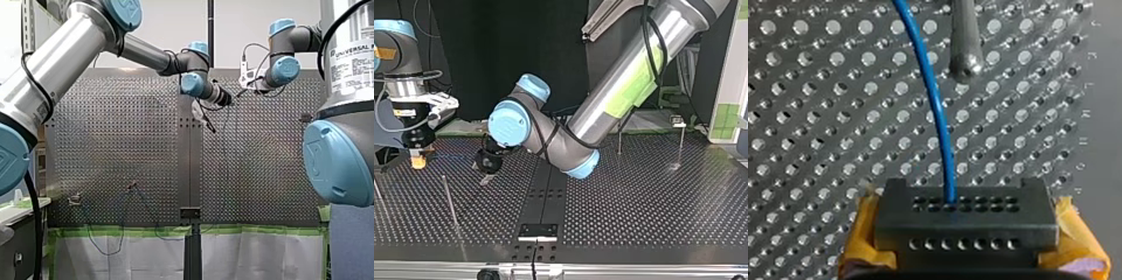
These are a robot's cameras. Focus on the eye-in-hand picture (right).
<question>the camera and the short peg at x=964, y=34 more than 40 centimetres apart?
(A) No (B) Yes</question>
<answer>(A) No</answer>
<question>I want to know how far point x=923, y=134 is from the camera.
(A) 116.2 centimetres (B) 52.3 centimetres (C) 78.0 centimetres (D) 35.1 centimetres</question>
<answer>(D) 35.1 centimetres</answer>
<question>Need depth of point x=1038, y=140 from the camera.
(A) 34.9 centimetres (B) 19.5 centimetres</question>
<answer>(A) 34.9 centimetres</answer>
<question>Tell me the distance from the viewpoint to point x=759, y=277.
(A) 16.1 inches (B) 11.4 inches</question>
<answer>(A) 16.1 inches</answer>
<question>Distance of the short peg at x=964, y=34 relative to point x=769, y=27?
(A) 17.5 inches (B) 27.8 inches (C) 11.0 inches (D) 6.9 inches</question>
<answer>(D) 6.9 inches</answer>
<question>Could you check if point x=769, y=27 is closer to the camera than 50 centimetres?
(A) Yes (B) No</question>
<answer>(A) Yes</answer>
